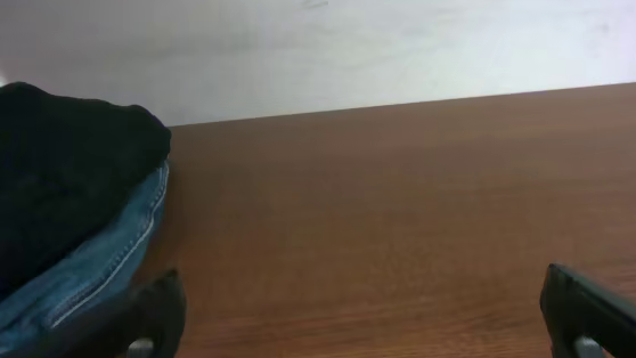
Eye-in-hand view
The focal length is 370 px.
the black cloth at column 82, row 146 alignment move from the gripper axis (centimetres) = 26.1 left / 7.0 down
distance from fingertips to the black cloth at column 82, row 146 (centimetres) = 35.8
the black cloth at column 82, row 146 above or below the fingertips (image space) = above
